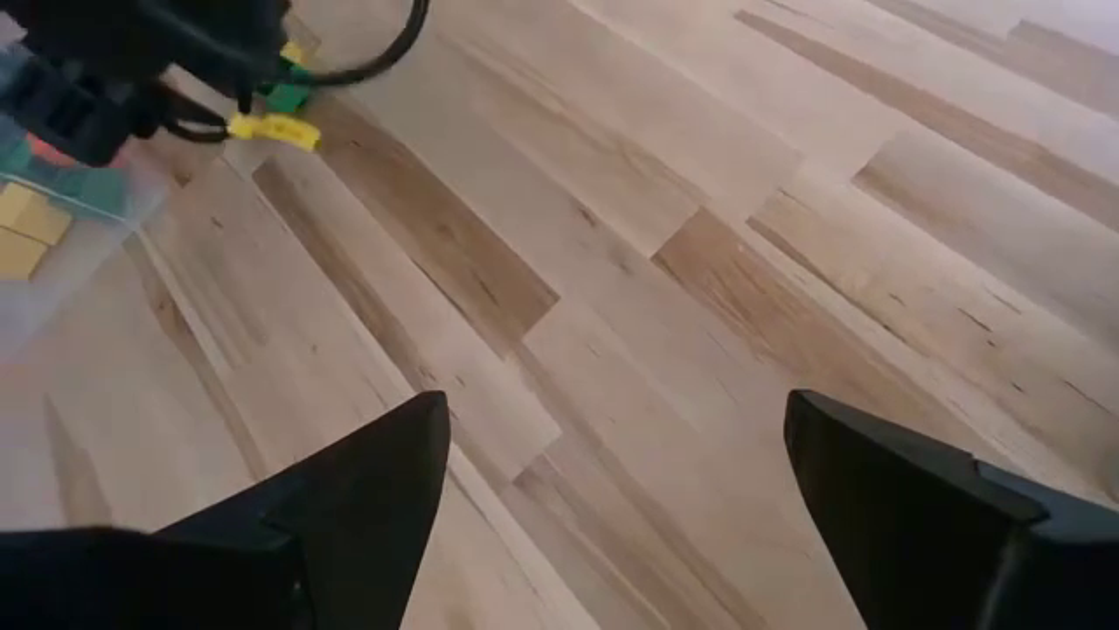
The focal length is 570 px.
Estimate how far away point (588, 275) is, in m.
0.290
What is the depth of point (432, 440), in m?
0.096
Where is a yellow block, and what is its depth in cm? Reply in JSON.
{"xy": [32, 217], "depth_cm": 40.4}
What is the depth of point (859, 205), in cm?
26.3
